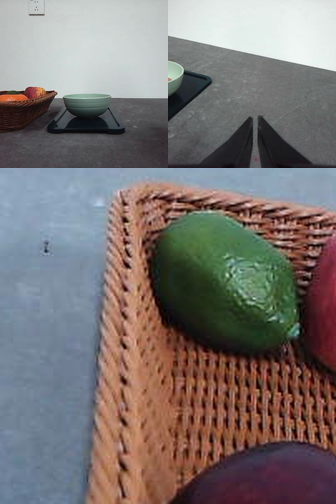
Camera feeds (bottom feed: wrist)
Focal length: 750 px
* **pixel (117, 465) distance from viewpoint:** 8.5 in
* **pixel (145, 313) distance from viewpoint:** 12.6 in
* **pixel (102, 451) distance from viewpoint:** 8.6 in
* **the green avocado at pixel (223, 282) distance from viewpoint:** 13.7 in
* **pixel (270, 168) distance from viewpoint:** 26.3 in
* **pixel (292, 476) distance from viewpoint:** 8.4 in
